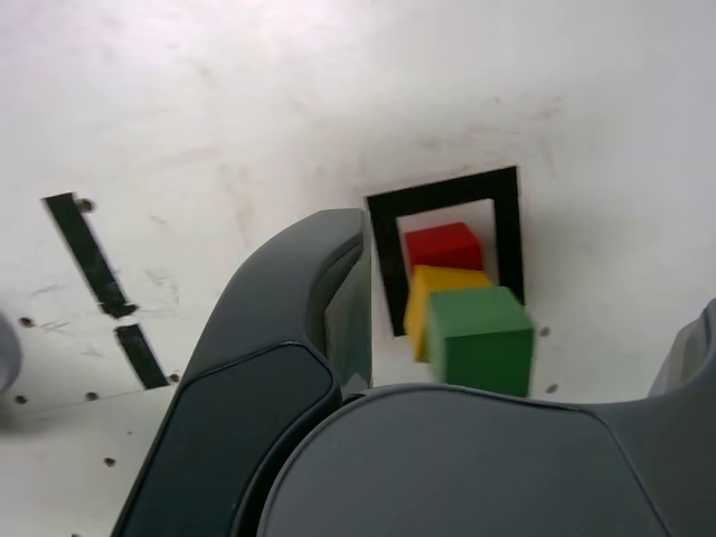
Based on this photo, what's the distance between the spot at pixel (165, 247) and the spot at pixel (610, 71) in cm? Roughly is fine. Tell me briefly. -> Estimated: 29 cm.
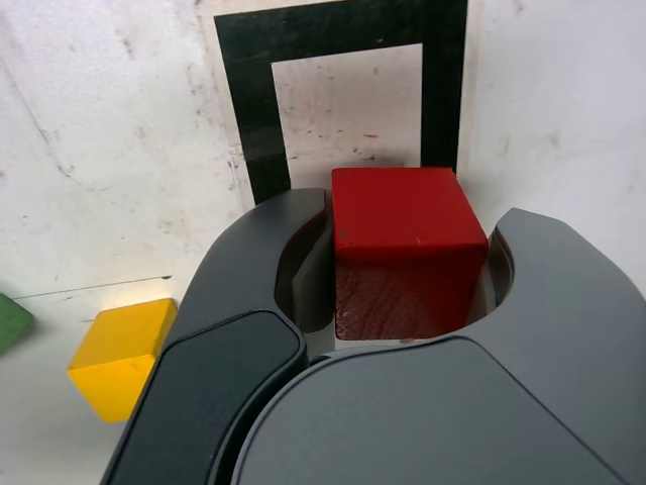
Based on this photo, what's the distance between the spot at pixel (480, 137) and the spot at pixel (64, 192) in cm? Roughly is fine. Tell me briefly. -> Estimated: 19 cm.
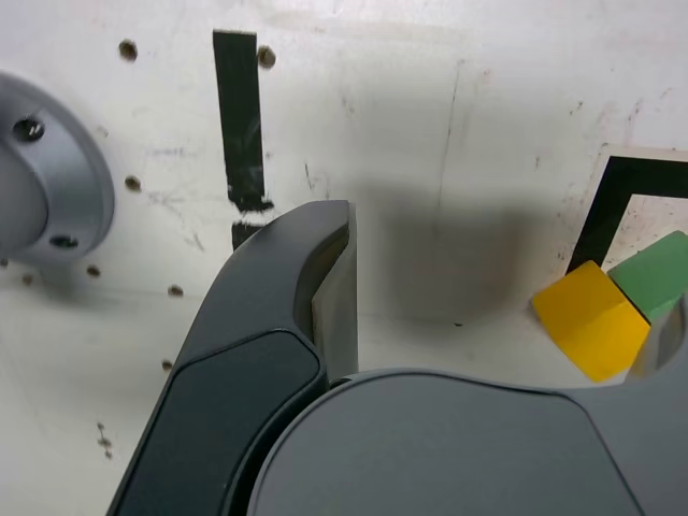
Based on this photo, what's the distance between the yellow cube at (590, 318) and the green cube at (657, 275) in cm? Roughly is fine. Tell me briefly. -> Estimated: 4 cm.
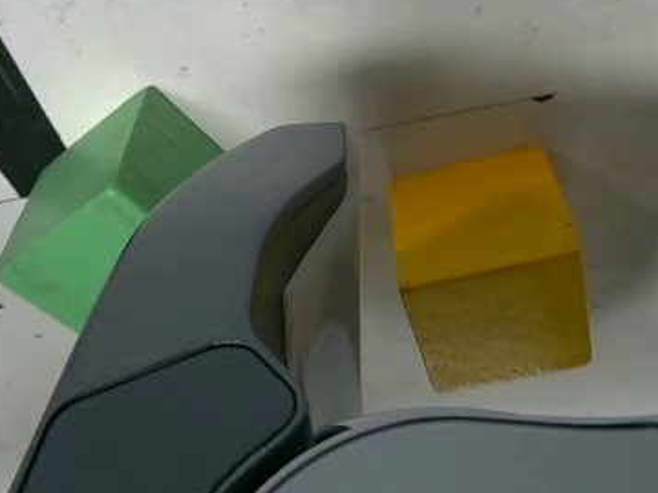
Based on this photo, what's the distance between the yellow cube at (485, 258) and the green cube at (92, 212) in cm? Roughly is fine. Tell me briefly. -> Estimated: 8 cm.
